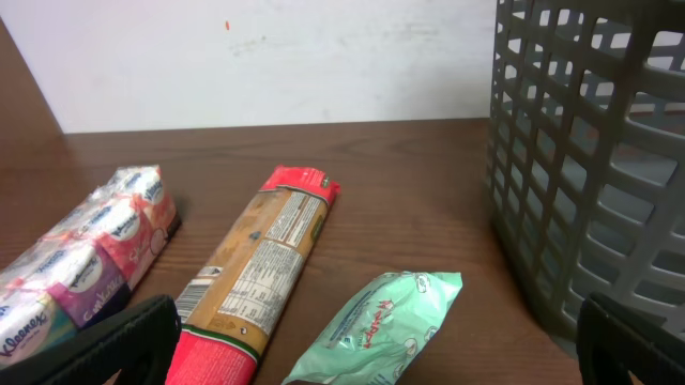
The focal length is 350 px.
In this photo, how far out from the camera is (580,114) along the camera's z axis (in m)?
0.174

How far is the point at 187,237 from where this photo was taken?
38.0cm

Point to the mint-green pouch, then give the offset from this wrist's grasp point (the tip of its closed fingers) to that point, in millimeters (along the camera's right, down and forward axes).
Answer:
(381, 327), offset (25, 53, 128)

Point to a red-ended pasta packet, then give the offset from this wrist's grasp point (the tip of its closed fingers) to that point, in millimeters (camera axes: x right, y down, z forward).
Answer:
(262, 272), offset (-68, 33, 196)

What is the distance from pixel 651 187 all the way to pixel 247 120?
0.576 metres

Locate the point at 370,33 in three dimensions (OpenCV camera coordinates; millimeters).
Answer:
(40, -245, 531)

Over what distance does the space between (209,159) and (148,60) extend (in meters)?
0.207

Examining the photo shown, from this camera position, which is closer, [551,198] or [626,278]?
[626,278]

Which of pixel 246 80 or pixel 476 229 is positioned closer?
pixel 476 229

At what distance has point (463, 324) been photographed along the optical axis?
0.901 feet

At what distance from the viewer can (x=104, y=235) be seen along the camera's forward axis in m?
0.287

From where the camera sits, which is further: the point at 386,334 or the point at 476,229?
the point at 476,229

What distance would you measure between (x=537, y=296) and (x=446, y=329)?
20.2 cm

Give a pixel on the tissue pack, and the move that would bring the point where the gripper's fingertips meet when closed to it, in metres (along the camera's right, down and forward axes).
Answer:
(74, 266), offset (-0.202, 0.022, 0.163)

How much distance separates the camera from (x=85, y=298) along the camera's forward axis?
0.853ft

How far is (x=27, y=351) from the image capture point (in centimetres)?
21.9

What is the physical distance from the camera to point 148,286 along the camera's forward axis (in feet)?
1.067

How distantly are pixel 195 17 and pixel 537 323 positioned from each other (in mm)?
601

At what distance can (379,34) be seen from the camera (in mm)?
532

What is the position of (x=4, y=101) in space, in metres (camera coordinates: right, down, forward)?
(-0.534, -0.145, 0.541)
